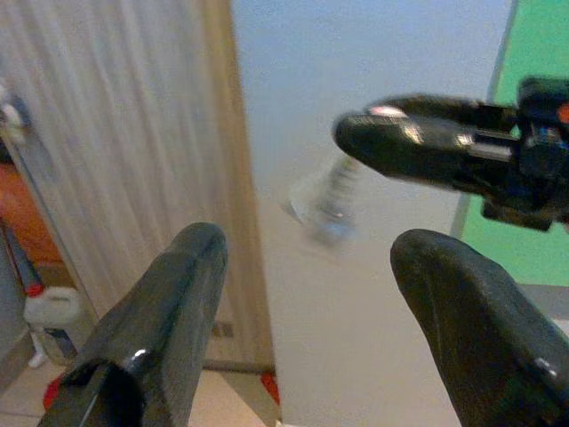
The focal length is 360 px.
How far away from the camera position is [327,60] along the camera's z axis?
394mm

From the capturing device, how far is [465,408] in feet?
0.230

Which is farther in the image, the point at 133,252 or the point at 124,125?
the point at 133,252

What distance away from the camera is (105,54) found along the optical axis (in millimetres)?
577

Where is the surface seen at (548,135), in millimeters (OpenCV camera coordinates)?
(97, -29, 134)

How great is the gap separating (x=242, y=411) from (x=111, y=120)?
2.311 ft

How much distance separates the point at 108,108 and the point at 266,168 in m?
0.344

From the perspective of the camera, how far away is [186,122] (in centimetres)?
62.0

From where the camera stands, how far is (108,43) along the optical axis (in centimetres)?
56.7

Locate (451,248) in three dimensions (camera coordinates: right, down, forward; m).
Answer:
(0.037, 0.008, 0.083)

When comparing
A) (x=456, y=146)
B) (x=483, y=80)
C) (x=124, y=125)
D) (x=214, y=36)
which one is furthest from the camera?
(x=124, y=125)

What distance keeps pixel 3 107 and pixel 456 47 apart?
70.3 cm

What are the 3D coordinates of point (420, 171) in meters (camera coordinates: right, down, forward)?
(0.054, -0.017, 0.148)

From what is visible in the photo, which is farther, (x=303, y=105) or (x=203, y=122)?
(x=203, y=122)

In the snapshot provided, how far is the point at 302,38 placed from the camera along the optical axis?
15.30 inches

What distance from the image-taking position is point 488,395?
63mm

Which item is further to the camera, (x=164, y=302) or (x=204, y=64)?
(x=204, y=64)

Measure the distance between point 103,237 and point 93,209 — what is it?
0.067m

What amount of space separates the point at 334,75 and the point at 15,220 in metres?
0.845

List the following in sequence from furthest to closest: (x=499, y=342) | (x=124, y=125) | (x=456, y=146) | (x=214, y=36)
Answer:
(x=124, y=125) → (x=214, y=36) → (x=456, y=146) → (x=499, y=342)

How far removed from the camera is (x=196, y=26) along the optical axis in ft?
1.768

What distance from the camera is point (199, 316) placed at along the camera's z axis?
0.249 feet

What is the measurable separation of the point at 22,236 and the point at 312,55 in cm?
86.1
